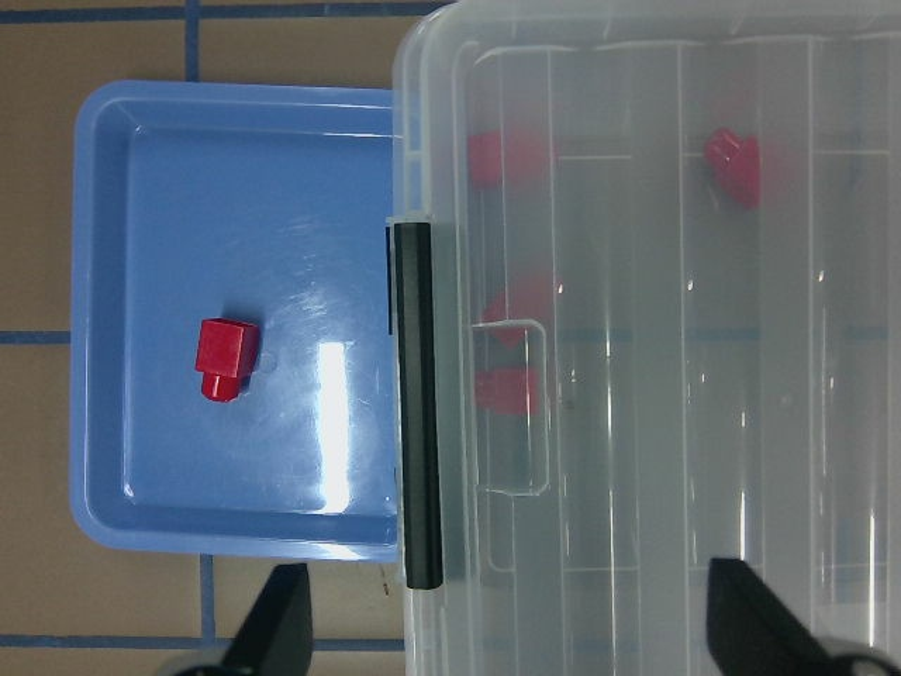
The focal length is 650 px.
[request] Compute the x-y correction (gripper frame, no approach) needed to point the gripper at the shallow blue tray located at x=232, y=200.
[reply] The in-plane displacement from the gripper axis to the shallow blue tray located at x=232, y=200 amounts to 178 millimetres left and 123 millimetres up.
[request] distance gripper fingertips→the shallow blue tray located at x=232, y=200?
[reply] The shallow blue tray located at x=232, y=200 is 400 millimetres away.
